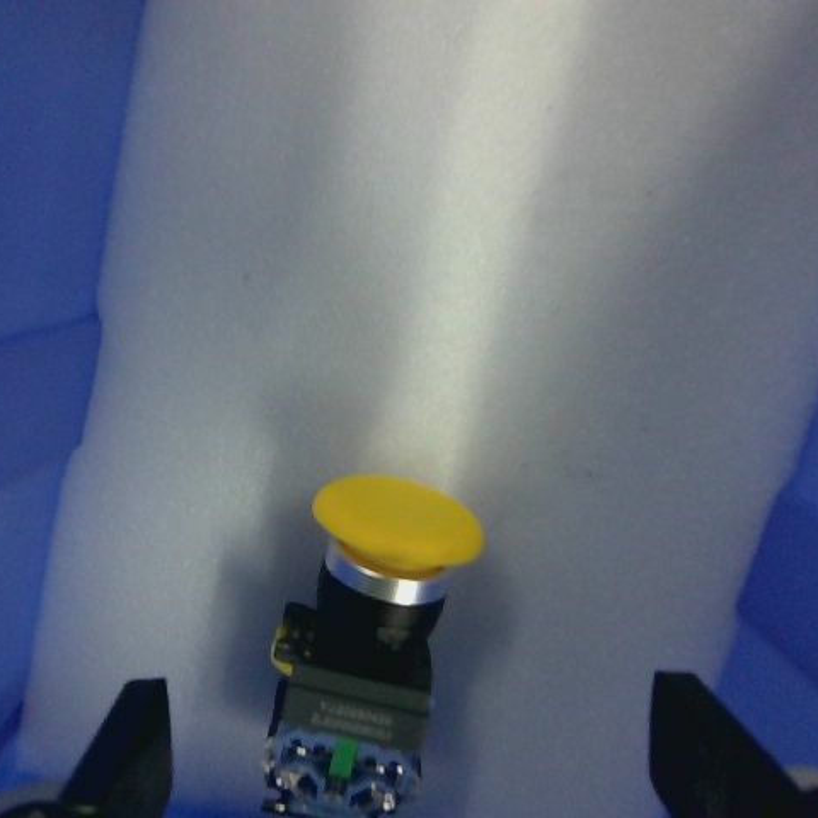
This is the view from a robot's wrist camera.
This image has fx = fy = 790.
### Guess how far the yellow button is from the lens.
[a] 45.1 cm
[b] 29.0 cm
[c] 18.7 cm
c

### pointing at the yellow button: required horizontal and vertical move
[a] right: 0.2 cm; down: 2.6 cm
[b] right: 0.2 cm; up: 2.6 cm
b

